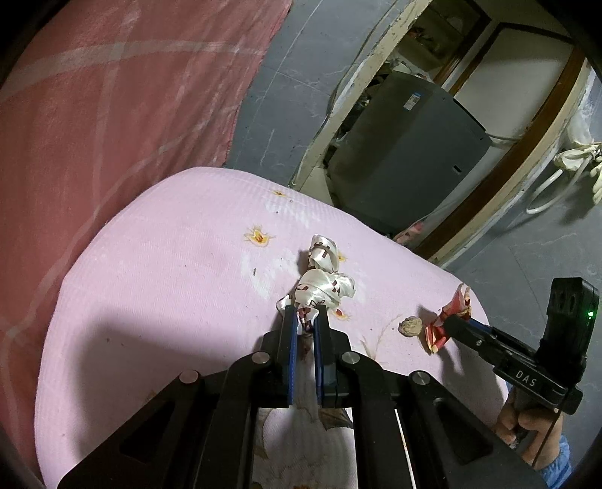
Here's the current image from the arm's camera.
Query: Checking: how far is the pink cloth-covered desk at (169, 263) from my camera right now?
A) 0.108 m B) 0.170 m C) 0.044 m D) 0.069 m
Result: A) 0.108 m
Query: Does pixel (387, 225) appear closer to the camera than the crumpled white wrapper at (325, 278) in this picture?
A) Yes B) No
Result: B) No
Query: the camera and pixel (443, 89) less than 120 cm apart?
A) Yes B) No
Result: A) Yes
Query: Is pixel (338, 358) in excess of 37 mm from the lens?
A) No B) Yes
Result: B) Yes
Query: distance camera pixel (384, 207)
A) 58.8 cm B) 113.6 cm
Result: B) 113.6 cm
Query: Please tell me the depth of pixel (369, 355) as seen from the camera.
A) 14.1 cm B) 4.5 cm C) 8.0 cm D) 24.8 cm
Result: A) 14.1 cm
